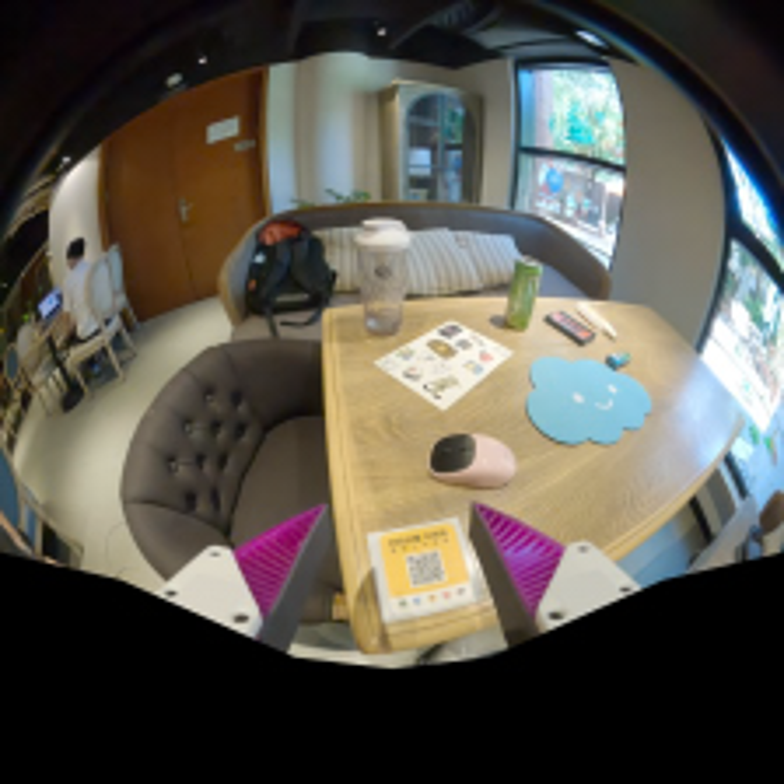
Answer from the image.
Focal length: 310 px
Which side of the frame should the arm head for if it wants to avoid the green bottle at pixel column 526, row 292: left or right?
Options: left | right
left
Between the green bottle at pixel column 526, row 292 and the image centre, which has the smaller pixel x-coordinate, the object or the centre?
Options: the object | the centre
the centre
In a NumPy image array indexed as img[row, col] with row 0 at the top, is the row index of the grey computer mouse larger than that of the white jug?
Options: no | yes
yes
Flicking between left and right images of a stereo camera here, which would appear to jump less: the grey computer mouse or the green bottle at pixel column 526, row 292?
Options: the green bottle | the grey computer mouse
the green bottle
